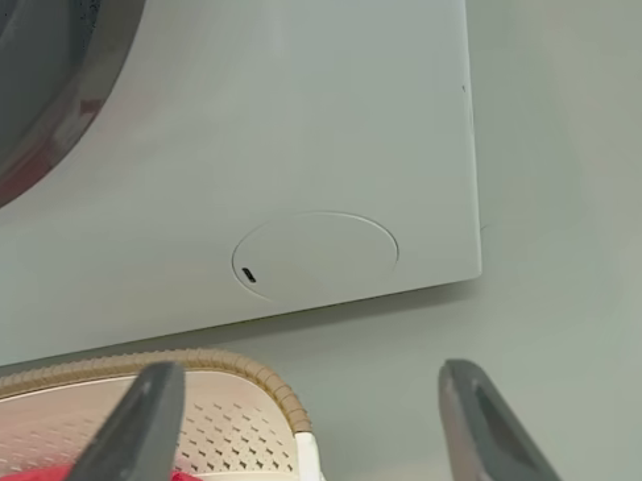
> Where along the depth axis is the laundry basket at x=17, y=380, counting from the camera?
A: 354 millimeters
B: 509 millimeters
A: 354 millimeters
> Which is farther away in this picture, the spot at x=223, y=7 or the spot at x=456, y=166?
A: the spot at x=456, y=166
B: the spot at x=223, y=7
A: the spot at x=456, y=166
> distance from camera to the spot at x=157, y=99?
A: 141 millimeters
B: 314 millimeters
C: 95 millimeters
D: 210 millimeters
B: 314 millimeters
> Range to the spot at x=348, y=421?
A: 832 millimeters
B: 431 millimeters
B: 431 millimeters
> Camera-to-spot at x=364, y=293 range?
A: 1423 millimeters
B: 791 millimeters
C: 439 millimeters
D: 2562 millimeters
C: 439 millimeters
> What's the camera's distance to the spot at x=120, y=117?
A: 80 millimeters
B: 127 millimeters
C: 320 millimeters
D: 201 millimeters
C: 320 millimeters
